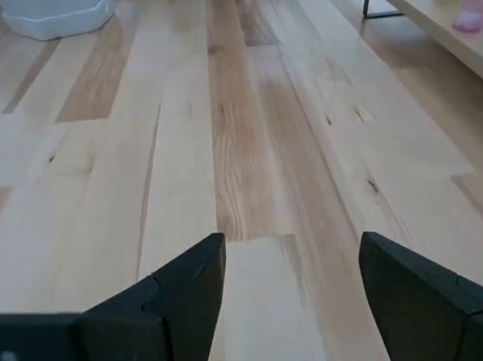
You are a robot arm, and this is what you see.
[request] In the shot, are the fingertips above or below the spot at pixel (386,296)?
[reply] above
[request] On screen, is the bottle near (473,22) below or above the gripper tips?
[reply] above
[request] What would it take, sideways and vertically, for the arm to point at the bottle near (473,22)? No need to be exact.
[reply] 6 inches right, 3 inches up
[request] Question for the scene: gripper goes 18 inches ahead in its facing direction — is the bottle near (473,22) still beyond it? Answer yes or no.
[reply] no
